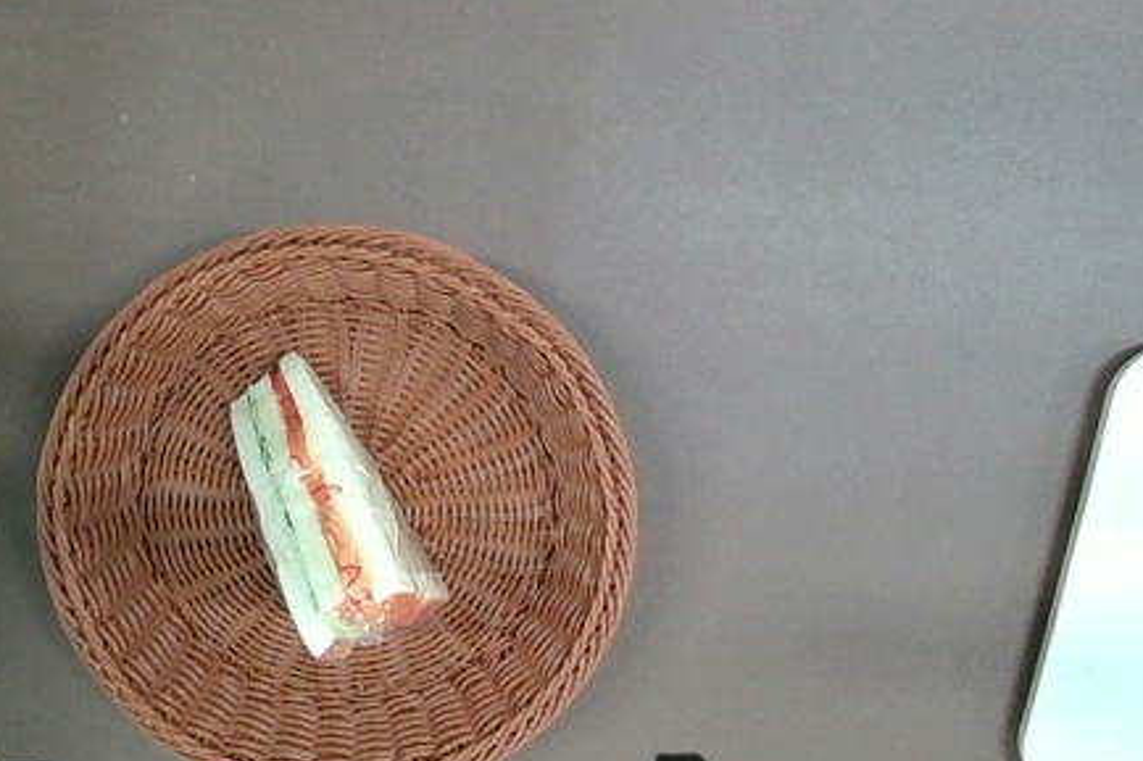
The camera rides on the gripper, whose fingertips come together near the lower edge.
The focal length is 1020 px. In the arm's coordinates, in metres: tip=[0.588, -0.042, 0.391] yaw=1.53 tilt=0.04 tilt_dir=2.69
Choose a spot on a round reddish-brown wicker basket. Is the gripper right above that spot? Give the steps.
Round reddish-brown wicker basket: at (151, 388)
Where the gripper would land: (459, 433)
Error right in the picture ≈ -0.154 m
Error up in the picture ≈ 0.027 m
Picture right, in the arm's axes = (cos(yaw), sin(yaw)) = (cos(1.53), sin(1.53)) = (0.041, 0.999)
Picture up, in the arm's axes = (-sin(yaw), cos(yaw)) = (-0.999, 0.041)
Move = error right * picture right + error up * picture up = -0.154 * (0.041, 0.999) + 0.027 * (-0.999, 0.041) = (-0.033, -0.153) m
New position = tip + move = (0.588, -0.042) + (-0.033, -0.153) = (0.555, -0.195) m
Length of the move = sqrt((-0.033)^2 + (-0.153)^2) = 0.157 m
Lined up (within 0.02 m)? 0.157 >= 0.02, so no
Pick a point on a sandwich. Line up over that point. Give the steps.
Sandwich: at (333, 520)
Where the gripper would land: (459, 433)
Error right in the picture ≈ -0.055 m
Error up in the picture ≈ -0.026 m
Picture right, in the arm's axes = (cos(yaw), sin(yaw)) = (cos(1.53), sin(1.53)) = (0.041, 0.999)
Picture up, in the arm's axes = (-sin(yaw), cos(yaw)) = (-0.999, 0.041)
Move = error right * picture right + error up * picture up = -0.055 * (0.041, 0.999) + (-0.026) * (-0.999, 0.041) = (0.024, -0.056) m
New position = tip + move = (0.588, -0.042) + (0.024, -0.056) = (0.612, -0.098) m
Length of the move = sqrt(0.024^2 + (-0.056)^2) = 0.061 m
Lined up before the move (within 0.02 m)? 0.061 >= 0.02, so no
